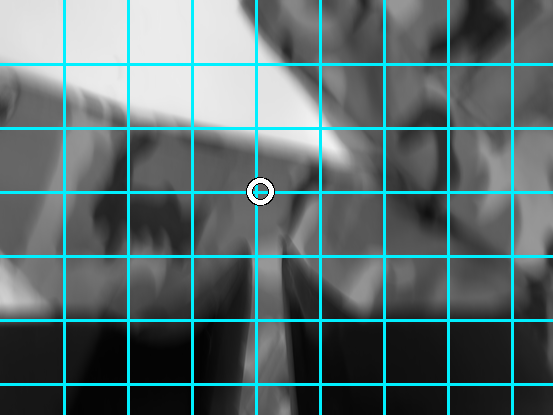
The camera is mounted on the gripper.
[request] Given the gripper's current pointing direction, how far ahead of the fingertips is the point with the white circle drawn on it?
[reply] 0.122 m
